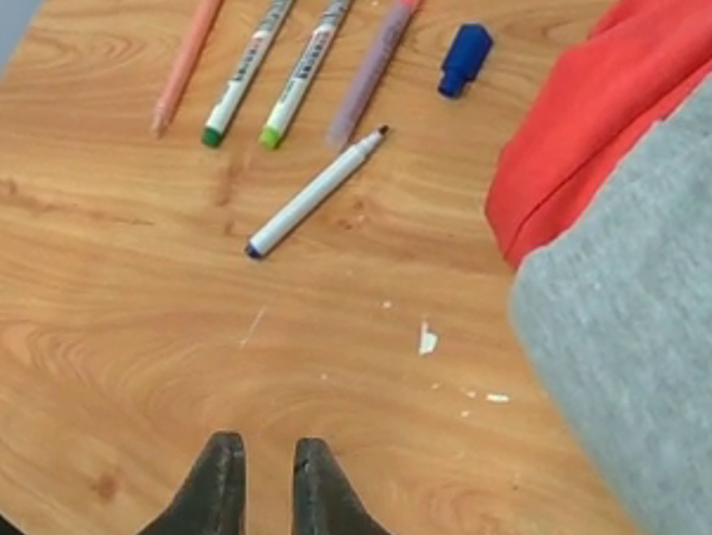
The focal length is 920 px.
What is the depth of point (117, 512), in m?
0.424
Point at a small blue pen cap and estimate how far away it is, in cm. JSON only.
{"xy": [471, 41], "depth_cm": 40.5}
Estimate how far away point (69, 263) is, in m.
0.541
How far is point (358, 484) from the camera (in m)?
0.352
